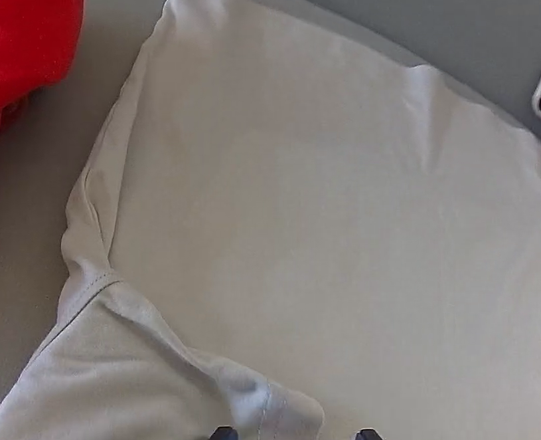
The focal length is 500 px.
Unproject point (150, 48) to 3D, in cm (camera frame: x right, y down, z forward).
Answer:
(-7.3, -10.7, 28.4)

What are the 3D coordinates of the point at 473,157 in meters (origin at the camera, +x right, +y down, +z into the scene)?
(0.153, -0.053, 0.355)

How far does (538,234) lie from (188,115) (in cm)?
25.6

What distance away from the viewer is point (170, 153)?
9.12 inches

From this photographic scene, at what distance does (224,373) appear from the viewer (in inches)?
6.30

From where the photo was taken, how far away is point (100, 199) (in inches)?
7.63

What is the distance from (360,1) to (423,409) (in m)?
0.39

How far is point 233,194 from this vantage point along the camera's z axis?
0.757 ft

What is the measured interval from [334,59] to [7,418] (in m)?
0.32

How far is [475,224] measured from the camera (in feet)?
0.98

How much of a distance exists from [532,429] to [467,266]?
0.331ft

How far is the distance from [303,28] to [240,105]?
0.13 meters

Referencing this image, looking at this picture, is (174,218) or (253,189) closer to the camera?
(174,218)

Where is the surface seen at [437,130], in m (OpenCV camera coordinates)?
(0.123, -0.071, 0.355)

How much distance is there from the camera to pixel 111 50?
27.8 cm

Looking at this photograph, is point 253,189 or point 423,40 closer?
point 253,189

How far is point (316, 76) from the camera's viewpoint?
335 millimetres

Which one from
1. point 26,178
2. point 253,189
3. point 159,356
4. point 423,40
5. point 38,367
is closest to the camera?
point 38,367

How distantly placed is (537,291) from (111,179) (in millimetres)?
258

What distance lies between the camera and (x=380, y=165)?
0.975 ft

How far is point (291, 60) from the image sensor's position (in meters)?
0.34

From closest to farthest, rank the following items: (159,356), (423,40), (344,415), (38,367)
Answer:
(38,367) → (159,356) → (344,415) → (423,40)

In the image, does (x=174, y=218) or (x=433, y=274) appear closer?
(x=174, y=218)
